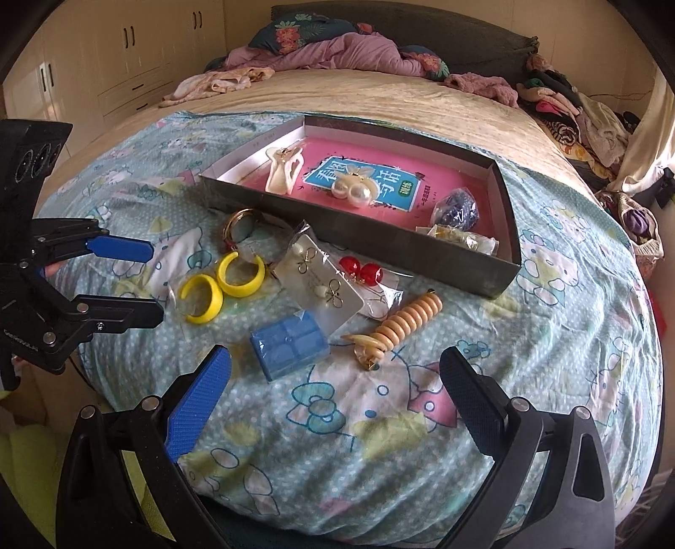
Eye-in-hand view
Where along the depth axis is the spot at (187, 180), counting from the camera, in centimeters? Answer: Looks like 29.7 centimeters.
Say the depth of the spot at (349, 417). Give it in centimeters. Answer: 13.8 centimeters.
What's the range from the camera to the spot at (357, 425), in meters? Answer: Approximately 0.134 meters.
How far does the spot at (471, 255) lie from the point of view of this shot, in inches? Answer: The spot at (471, 255) sits about 6.5 inches away.
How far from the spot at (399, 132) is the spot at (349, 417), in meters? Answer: It comes to 0.355 meters.
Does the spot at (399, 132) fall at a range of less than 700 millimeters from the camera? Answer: Yes.
